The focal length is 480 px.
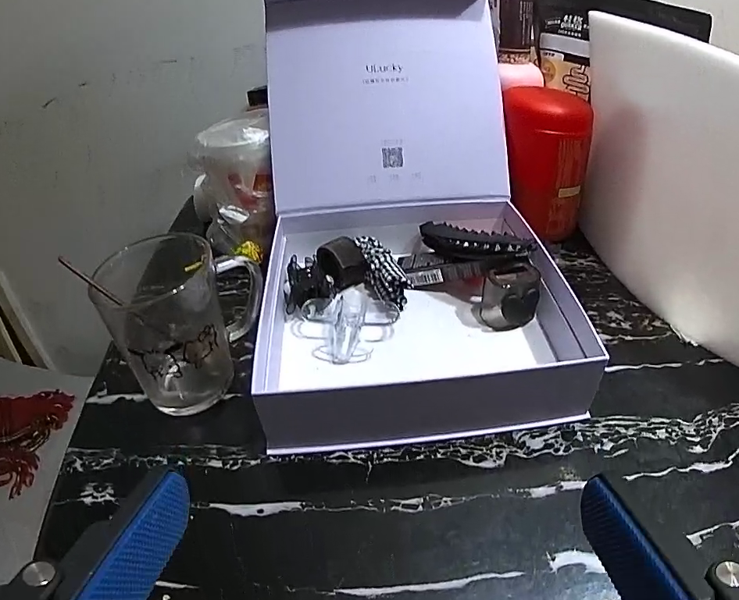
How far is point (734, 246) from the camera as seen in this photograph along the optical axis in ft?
0.982

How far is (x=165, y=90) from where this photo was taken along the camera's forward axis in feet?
1.898

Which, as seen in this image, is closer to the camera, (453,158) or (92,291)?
(92,291)

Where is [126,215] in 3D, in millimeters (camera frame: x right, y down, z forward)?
(-384, -138, 685)

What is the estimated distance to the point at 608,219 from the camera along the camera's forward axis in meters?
0.436

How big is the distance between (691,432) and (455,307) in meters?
0.223

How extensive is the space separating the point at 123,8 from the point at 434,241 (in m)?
0.531

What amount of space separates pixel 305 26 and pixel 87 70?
36.8cm

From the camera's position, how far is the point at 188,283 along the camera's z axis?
0.894 ft

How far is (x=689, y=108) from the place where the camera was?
29.4 centimetres

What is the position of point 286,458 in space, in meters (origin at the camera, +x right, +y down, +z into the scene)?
(-0.055, 0.103, 0.300)

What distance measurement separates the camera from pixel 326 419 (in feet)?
0.936

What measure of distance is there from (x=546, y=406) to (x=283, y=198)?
0.295m

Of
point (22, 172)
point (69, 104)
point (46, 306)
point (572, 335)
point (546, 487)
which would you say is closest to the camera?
point (546, 487)

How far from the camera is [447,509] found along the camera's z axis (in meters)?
0.264

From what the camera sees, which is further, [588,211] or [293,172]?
[588,211]

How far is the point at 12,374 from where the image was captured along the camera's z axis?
0.718m
